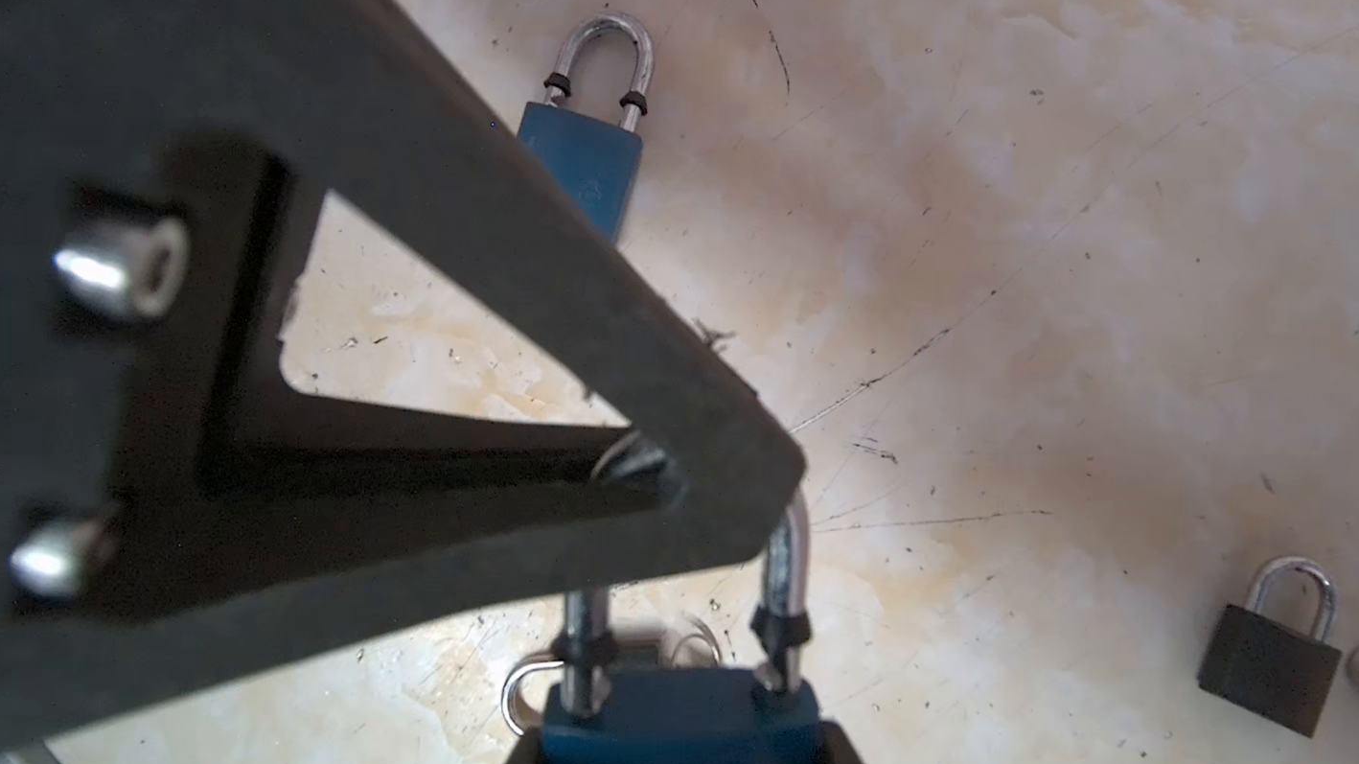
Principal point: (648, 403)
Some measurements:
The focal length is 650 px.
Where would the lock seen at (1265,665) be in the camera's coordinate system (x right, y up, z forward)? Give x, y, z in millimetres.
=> (190, -78, 204)
